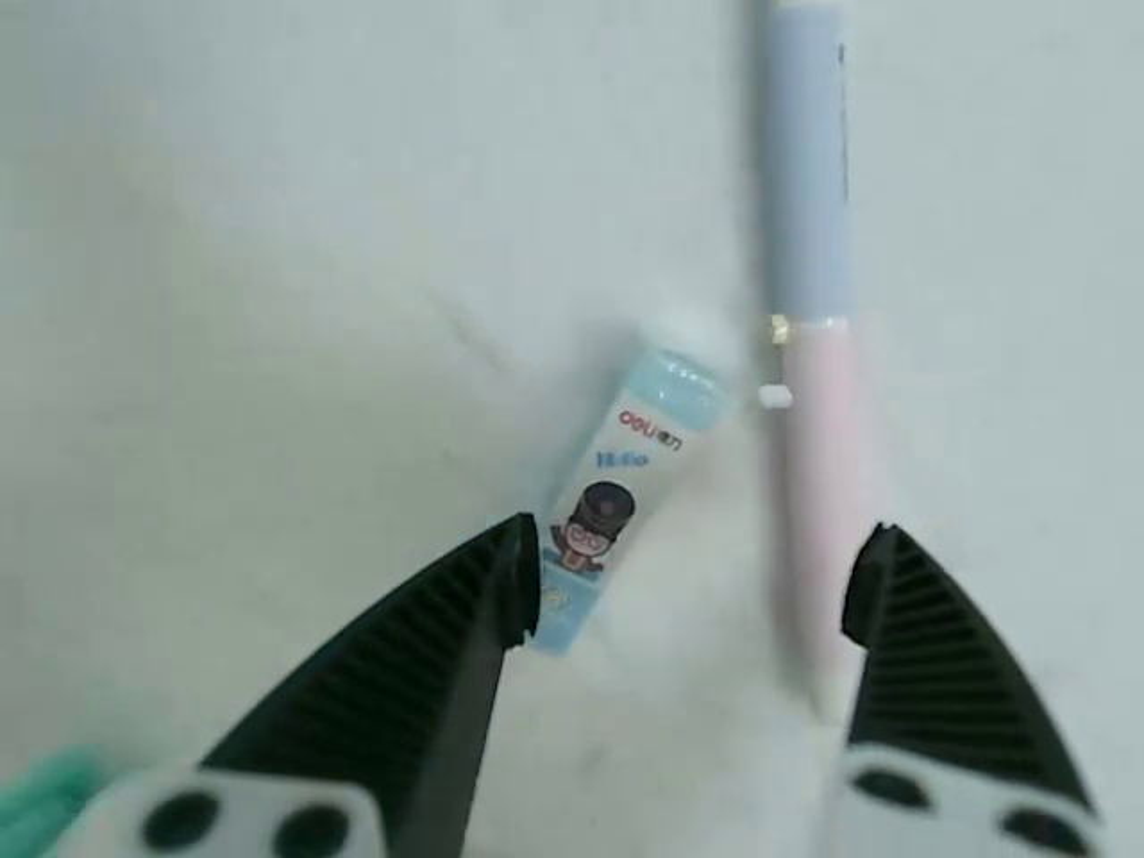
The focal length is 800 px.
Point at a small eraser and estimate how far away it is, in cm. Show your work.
Position in the image: (669, 401)
Edges: (570, 475), (642, 522)
Size in the image = √((642 - 570)² + (522 - 475)²) = 86 px
Actual size ≈ 1.6 cm
Depth = focal length × actual size / size in the image = 800 × 1.6 / 86 = 14.9 cm
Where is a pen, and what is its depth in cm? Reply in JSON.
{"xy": [805, 134], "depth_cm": 12.6}
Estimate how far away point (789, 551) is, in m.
0.154
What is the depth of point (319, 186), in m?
0.140
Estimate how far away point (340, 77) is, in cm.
13.5
